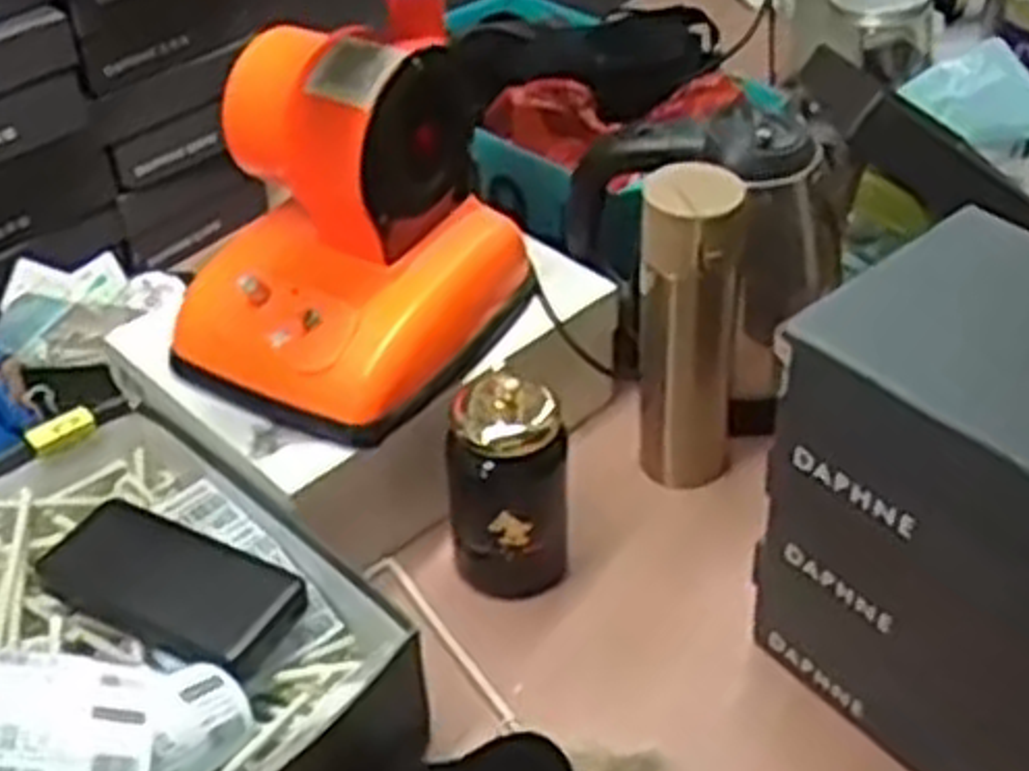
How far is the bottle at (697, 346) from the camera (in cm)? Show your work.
Endpoints: (695, 163), (679, 491)
Actual span ≈ 22.4 cm
Span in the image = √((695 − 679)² + (491 − 163)²) = 328 px
Focal length ≈ 1310 px
Depth = focal length × actual span ÷ span in the image = 1310 × 22.4 ÷ 328 = 89.5 cm
